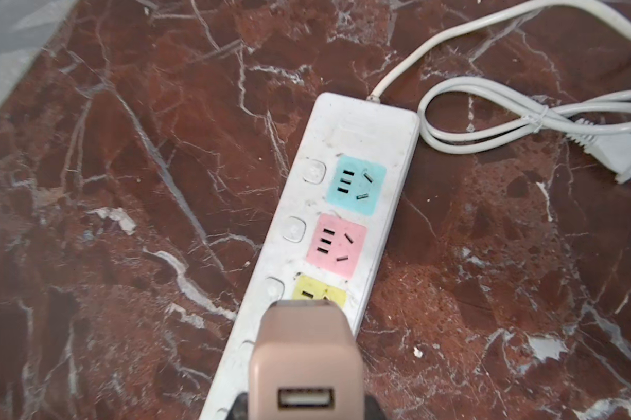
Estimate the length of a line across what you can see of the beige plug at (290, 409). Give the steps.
Actual span ~ 2.5 cm
Edge pixels: (248, 409), (364, 409)
Span in the image = 364 - 248 = 116 px
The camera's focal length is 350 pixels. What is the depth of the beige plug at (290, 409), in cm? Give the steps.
Depth = focal length * actual span / span in the image = 350 * 2.5 / 116 = 7.5 cm
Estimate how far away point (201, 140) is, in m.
0.32
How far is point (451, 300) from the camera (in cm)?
24.0
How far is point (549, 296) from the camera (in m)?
0.23
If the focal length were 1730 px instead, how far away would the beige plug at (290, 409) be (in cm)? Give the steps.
Depth = focal length * actual span / span in the image = 1730 * 2.5 / 116 = 37.3 cm
